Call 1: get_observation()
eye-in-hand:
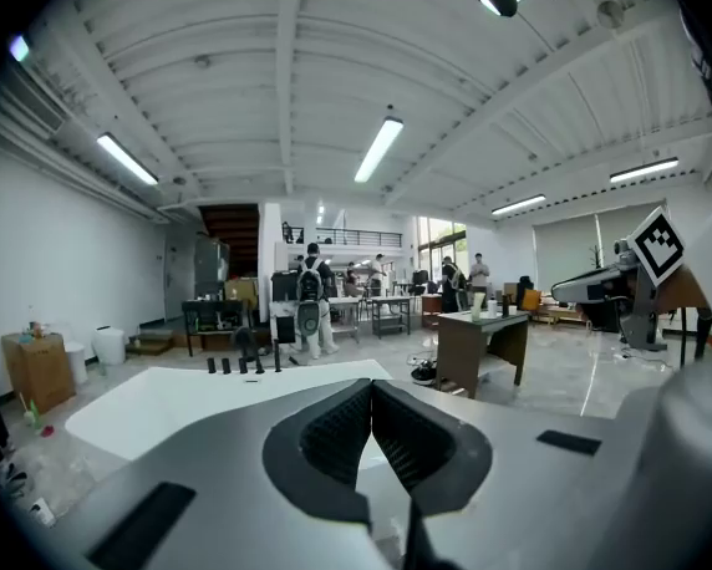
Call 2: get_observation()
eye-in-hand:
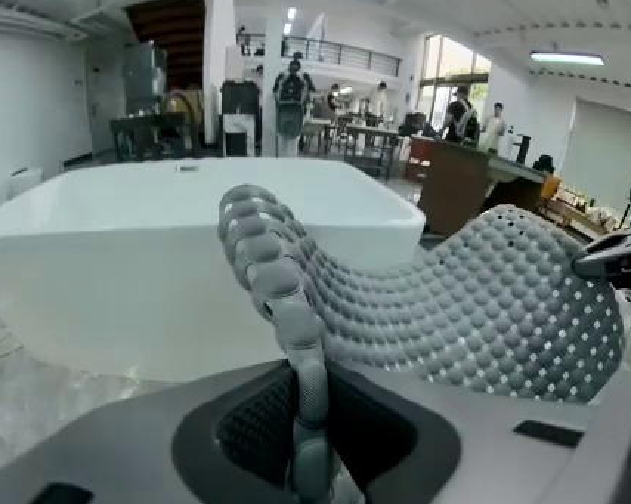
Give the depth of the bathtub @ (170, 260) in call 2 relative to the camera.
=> 0.38 meters
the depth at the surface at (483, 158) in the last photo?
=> 0.98 meters
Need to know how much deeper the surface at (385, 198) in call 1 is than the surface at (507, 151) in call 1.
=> 1.75 meters
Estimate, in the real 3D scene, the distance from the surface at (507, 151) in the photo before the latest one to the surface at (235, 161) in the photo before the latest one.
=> 3.75 meters
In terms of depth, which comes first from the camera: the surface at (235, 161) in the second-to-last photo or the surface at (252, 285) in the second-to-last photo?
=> The surface at (235, 161) in the second-to-last photo
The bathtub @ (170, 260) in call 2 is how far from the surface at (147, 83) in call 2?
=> 3.60 meters
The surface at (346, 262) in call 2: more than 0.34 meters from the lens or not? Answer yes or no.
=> Yes
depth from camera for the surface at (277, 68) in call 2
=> 2.39 meters
